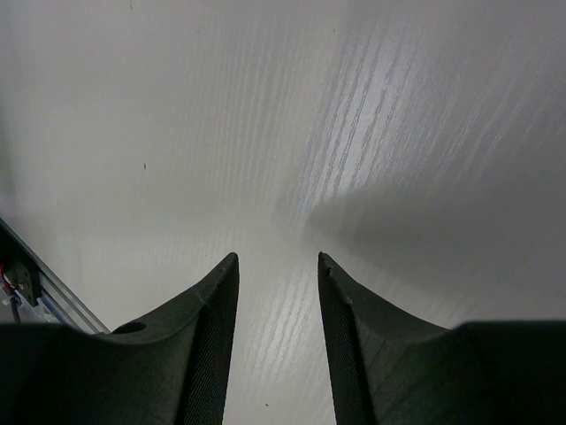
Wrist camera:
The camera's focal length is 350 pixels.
Q1. Which would the camera see as farther away: the spot at (x=453, y=50) or the spot at (x=405, y=207)?
A1. spot at (x=405, y=207)

Q2. For this photo, is the spot at (x=180, y=171) or the spot at (x=17, y=307) closer to the camera?
A2. spot at (x=180, y=171)

Q3. need distance the spot at (x=405, y=207) to the spot at (x=256, y=243)
I need it in centimetres. Leave out the unit.
A3. 8.5

Q4. Relative to the camera, is the spot at (x=463, y=22) nearer than the spot at (x=163, y=75)? (Y/N)
A4. Y

Q5. Please estimate how far the spot at (x=453, y=50) lies from the spot at (x=163, y=75). I need it in centimetres. Leave out the unit.
A5. 14.9

Q6. Please report the distance between the lens and the spot at (x=256, y=243). I need it in centimetres. Leave out the unit.
A6. 19.0

